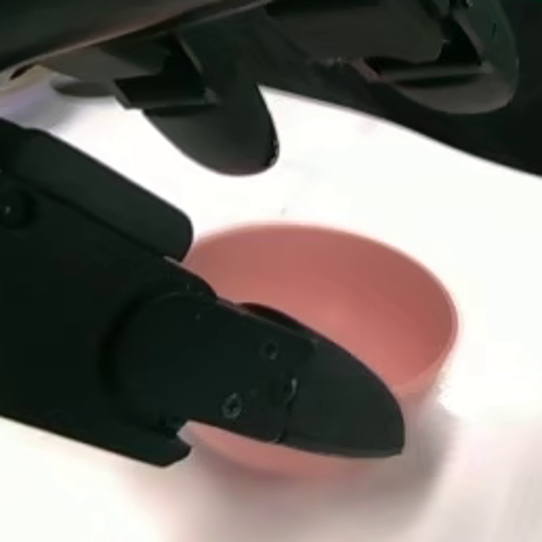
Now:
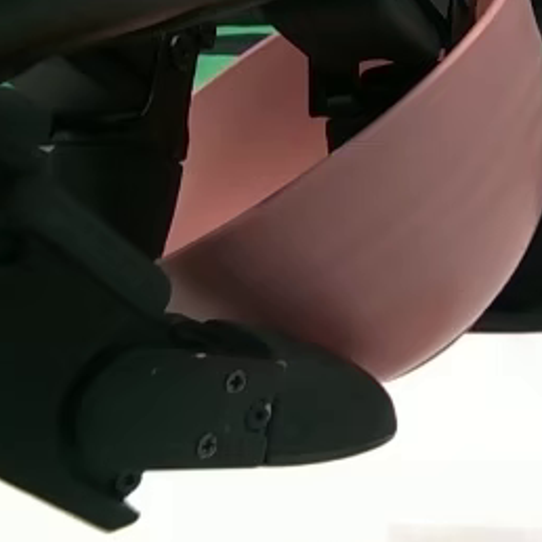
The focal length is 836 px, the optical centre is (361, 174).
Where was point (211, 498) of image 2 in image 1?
[465, 274]
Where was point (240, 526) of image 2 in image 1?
[488, 298]
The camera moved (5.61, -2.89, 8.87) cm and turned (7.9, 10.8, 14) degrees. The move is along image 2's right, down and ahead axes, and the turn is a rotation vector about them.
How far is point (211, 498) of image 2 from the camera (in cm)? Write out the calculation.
In image 1: (465, 274)
Lens distortion: small
With the camera's turn undone = (465, 274) rotated by (-7.9, -10.8, -14) degrees = (344, 382)
Disparity in x = 344 - 211 = 133 px
Pixels from centre = 344 - 361 = -17 px
Depth = (focal length * move right - pixels from centre * move ahead) / disparity = (836 * 5.61 - (-17) * 8.87) / 133 = (4689.96 - (-150.79)) / 133 = 4840.75 / 133 = 36.4 cm
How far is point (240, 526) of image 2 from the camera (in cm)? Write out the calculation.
In image 1: (488, 298)
Lens distortion: small
With the camera's turn undone = (488, 298) rotated by (-7.9, -10.8, -14) degrees = (373, 399)
Disparity in x = 373 - 240 = 133 px
Pixels from centre = 373 - 361 = 12 px
Depth = (focal length * move right - pixels from centre * move ahead) / disparity = (836 * 5.61 - 12 * 8.87) / 133 = (4689.96 - 106.44) / 133 = 4583.52 / 133 = 34.5 cm
